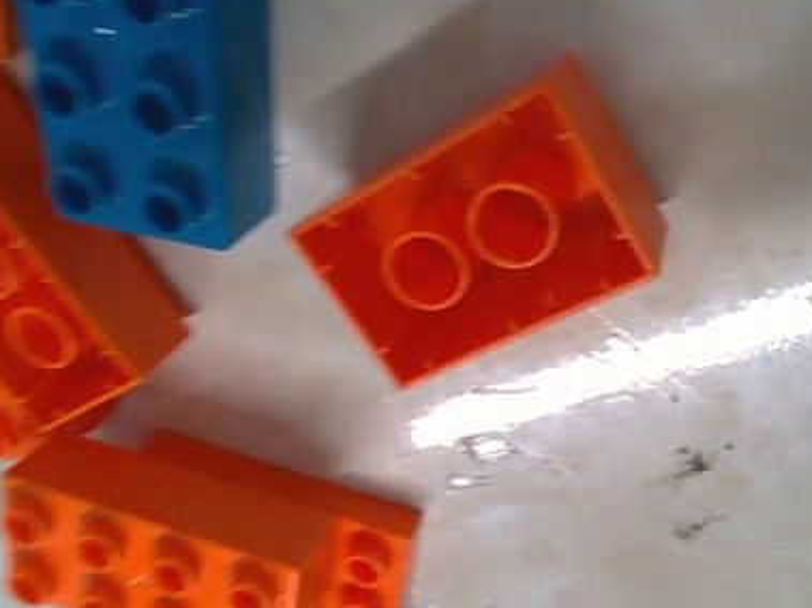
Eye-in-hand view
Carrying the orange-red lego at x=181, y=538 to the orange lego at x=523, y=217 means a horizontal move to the right in the frame.
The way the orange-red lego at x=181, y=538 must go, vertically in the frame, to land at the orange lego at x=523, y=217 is up.
